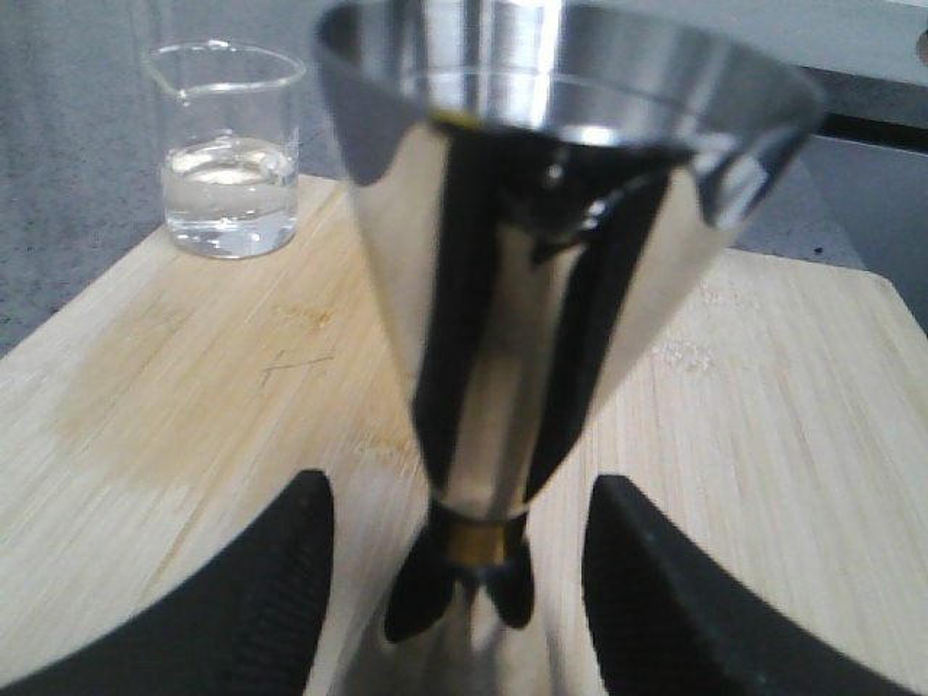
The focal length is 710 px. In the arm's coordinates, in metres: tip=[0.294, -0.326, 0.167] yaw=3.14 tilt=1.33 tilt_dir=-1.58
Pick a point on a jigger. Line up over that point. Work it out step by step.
Jigger: at (556, 160)
Going straight down, the gripper lands at: (462, 521)
Offset right in the picture ≈ 0.001 m
Offset up in the picture ≈ -0.030 m (measured in the arm's xy plane; from this camera angle, the point appears above the landing spot)
Picture right, in the arm's axes = (cos(yaw), sin(yaw)) = (cos(3.14), sin(3.14)) = (-1.000, 0.002)
Picture up, in the arm's axes = (-sin(yaw), cos(yaw)) = (-0.002, -1.000)
Move = offset right * picture right + offset up * picture up = 0.001 * (-1.000, 0.002) + (-0.030) * (-0.002, -1.000) = (-0.001, 0.030) m
Goal = tip + move = (0.294, -0.326) + (-0.001, 0.030) = (0.293, -0.296) m
Distance to move = sqrt((-0.001)^2 + 0.030^2) = 0.030 m
Lined up before moving (within 0.02 m)? 0.030 >= 0.02, so no
